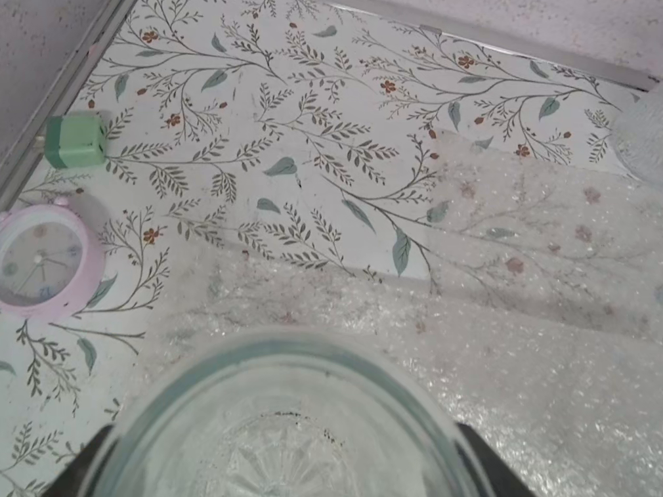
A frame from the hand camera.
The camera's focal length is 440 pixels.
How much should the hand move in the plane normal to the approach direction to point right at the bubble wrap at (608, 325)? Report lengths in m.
0.258 right and 0.160 down
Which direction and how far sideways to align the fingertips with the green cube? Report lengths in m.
0.190 left
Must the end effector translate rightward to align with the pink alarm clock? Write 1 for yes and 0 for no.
0
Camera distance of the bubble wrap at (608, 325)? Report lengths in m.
0.357
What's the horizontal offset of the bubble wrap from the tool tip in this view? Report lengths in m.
0.258 right
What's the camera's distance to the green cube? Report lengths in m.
0.388
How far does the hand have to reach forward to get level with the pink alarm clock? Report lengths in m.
0.225
